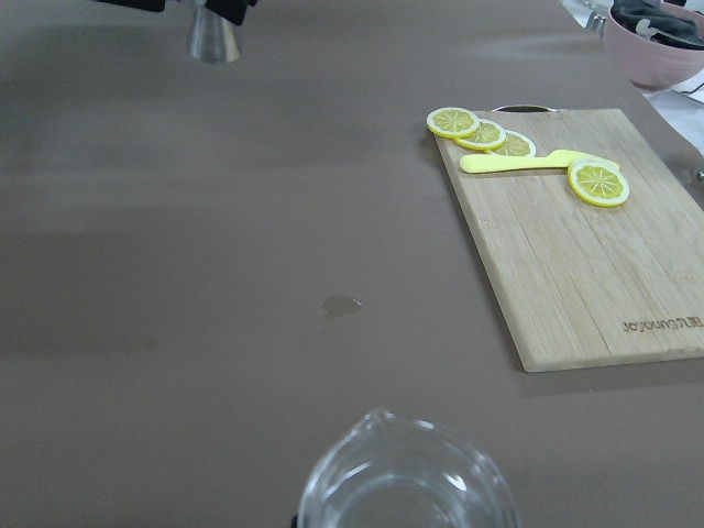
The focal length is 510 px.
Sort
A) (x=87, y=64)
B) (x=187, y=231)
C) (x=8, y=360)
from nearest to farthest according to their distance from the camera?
(x=8, y=360)
(x=187, y=231)
(x=87, y=64)

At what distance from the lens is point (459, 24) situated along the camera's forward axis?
781 millimetres

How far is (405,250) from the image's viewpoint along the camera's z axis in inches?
18.16

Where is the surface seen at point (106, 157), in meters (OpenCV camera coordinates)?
(-0.250, -0.106, 0.514)

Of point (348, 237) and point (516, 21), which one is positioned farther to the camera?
point (516, 21)

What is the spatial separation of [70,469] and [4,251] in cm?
21.1

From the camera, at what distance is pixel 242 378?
1.201 ft

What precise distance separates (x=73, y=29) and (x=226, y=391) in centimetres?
59.1

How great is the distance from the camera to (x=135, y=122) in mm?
556

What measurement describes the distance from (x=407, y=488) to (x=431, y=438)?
0.040 meters

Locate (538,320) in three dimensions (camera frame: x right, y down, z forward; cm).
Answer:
(14.5, 4.6, 39.9)

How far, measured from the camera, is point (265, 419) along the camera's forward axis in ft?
1.141

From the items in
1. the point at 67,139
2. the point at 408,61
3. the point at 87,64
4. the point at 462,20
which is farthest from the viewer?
the point at 462,20

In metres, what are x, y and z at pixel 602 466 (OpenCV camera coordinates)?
(0.168, 0.138, 0.343)

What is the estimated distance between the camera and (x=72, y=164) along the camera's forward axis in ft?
1.652

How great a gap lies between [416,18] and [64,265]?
62.4 centimetres

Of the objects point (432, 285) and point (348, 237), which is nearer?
point (432, 285)

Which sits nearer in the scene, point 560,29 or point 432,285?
point 432,285

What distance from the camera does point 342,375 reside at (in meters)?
0.374

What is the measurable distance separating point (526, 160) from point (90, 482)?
465 millimetres

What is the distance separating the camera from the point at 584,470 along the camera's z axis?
341 millimetres

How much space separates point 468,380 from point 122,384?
24.8 centimetres

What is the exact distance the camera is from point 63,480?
12.31 inches
